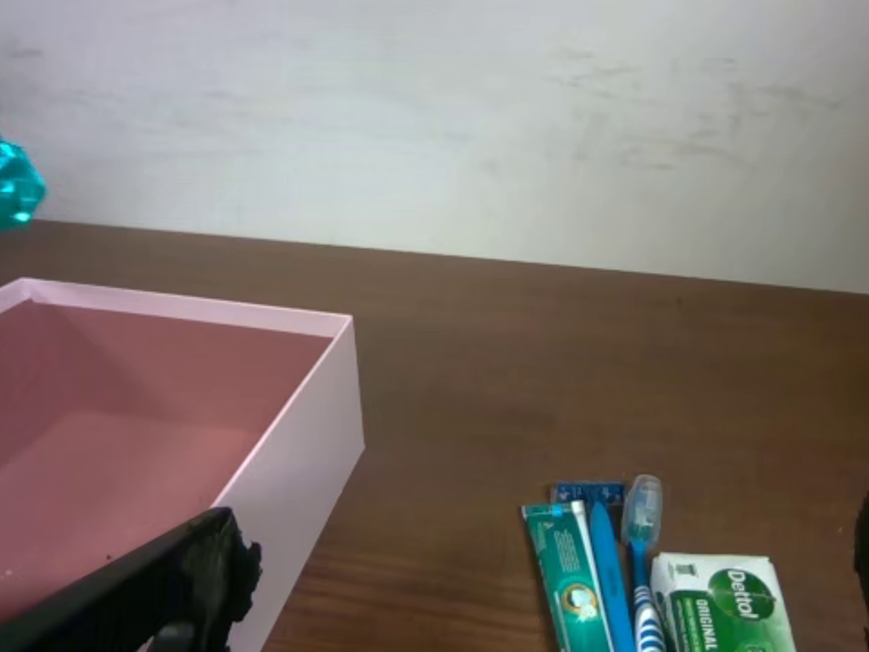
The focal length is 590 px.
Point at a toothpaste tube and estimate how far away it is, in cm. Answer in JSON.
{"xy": [556, 522], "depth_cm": 30.6}
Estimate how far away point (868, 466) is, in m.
0.380
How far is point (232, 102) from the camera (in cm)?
57.8
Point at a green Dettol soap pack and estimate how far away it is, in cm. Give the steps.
Position in the image: (717, 589)
Edges: (658, 602), (783, 602)
Apparent size = 783 - 658 = 125 px
True size: about 5.2 cm
Depth = focal length * true size / apparent size = 590 * 5.2 / 125 = 24.5 cm
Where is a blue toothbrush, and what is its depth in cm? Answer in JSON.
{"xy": [645, 498], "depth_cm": 30.6}
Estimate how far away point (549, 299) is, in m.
0.563
